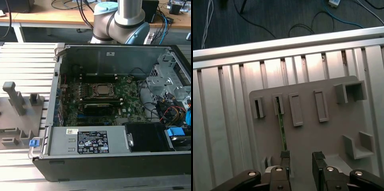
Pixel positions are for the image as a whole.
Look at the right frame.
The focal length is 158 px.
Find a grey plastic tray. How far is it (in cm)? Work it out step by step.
Pixel: (312, 139)
Edges: (257, 144), (365, 127)
Span in pixels = sqrt((365 - 257)^2 + (144 - 127)^2) = 109 px
Real span: about 20.5 cm
Depth = focal length * real span / span in pixels = 158 * 20.5 / 109 = 29.7 cm
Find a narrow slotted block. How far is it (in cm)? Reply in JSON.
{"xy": [279, 104], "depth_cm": 27.2}
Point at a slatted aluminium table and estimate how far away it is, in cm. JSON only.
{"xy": [213, 119], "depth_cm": 29.4}
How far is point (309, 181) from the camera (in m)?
0.292
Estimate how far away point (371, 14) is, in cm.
119.8
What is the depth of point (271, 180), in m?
0.094
